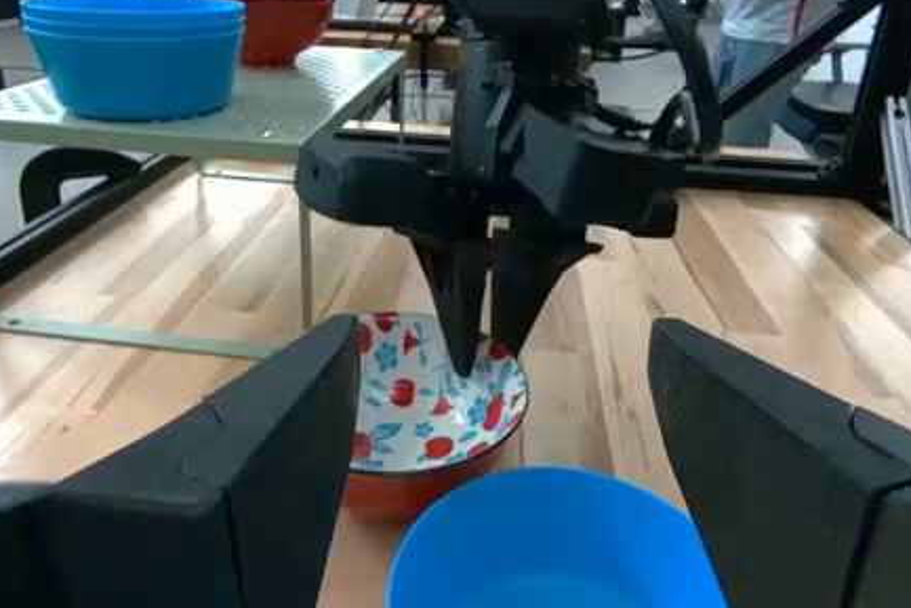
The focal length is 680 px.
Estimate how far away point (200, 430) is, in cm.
6.7
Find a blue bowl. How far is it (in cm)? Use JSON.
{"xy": [125, 78], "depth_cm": 35.9}
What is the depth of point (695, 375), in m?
0.091
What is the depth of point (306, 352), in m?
0.089
